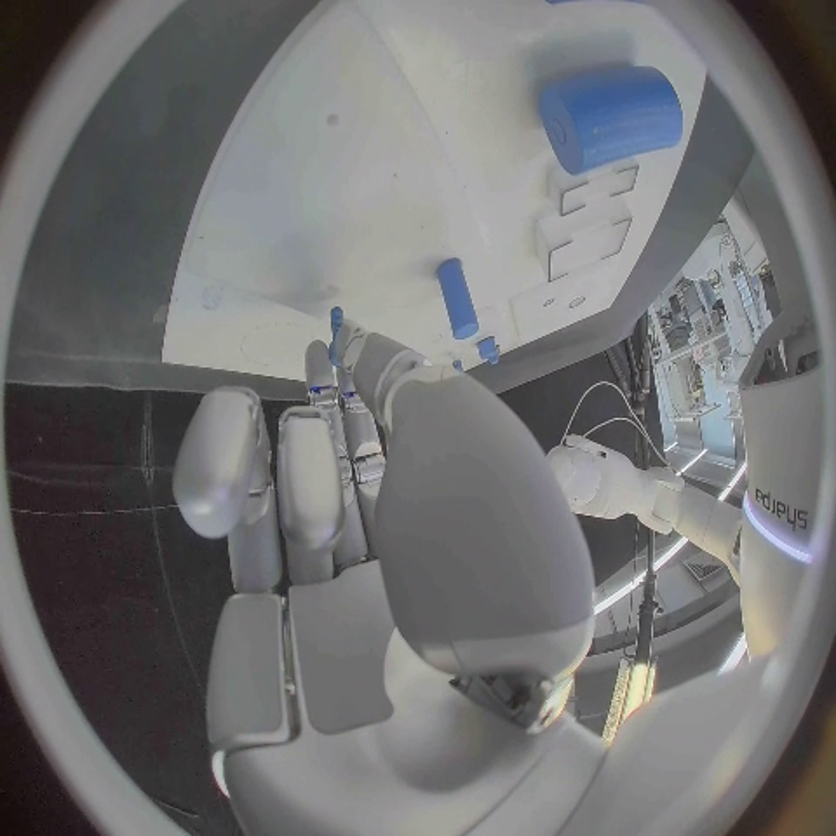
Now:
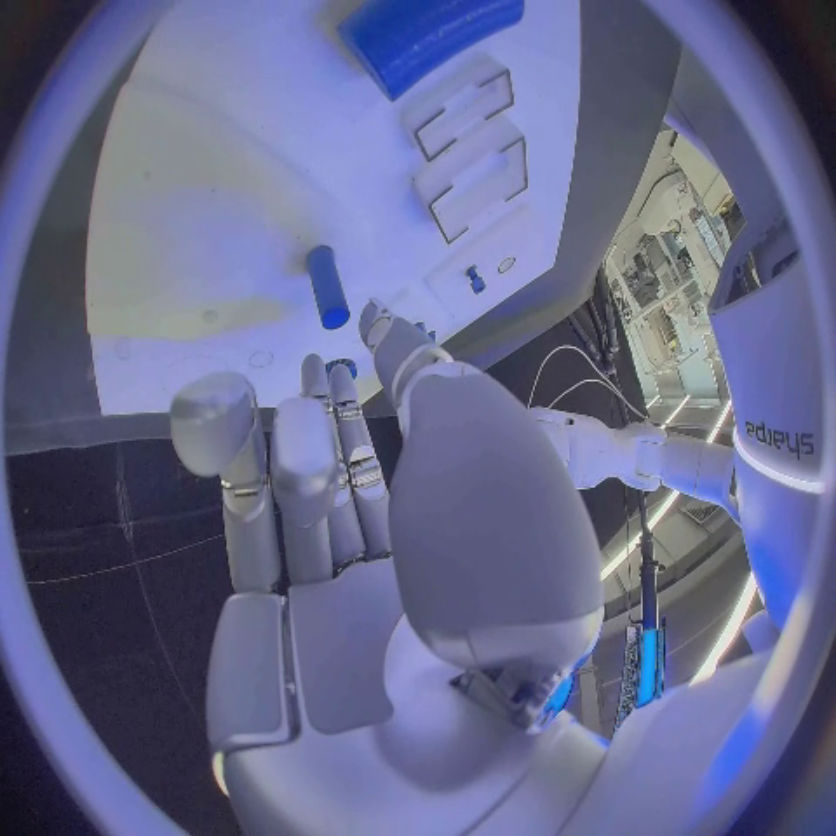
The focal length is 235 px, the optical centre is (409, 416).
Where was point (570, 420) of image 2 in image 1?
[602, 453]
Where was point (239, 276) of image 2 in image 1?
[366, 257]
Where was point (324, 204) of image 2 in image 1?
[466, 220]
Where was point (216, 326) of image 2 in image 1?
[322, 298]
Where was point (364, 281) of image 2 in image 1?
hidden
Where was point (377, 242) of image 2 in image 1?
[489, 263]
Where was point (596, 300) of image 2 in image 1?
[634, 340]
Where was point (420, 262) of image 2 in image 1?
[513, 286]
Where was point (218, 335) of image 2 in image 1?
[319, 307]
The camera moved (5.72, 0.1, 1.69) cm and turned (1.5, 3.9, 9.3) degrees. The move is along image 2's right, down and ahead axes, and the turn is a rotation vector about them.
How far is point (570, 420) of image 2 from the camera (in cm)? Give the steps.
Match in image 1: (602, 453)
Lens distortion: too large to triangulate
Depth by eye: about 34.3 cm
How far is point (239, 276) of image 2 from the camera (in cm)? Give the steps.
Match in image 1: (366, 257)
Lens distortion: too large to triangulate
Depth by eye: about 11.2 cm
